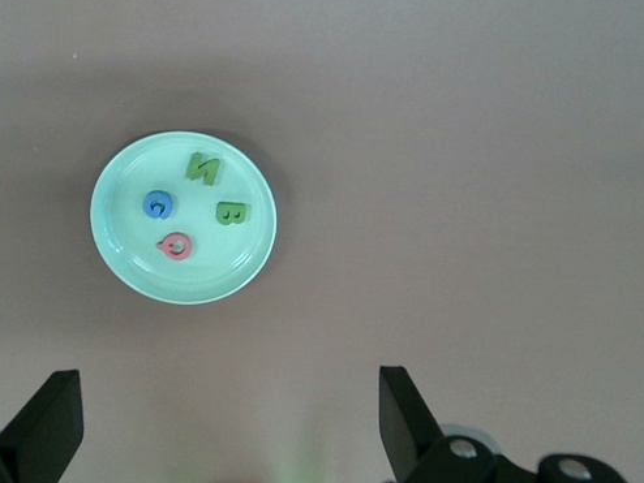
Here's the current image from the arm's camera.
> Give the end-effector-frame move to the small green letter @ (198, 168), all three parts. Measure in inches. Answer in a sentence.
Go 2.2 in left, 1.7 in up and 15.2 in forward.
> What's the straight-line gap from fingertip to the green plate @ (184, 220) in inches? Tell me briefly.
16.0 in in a straight line.
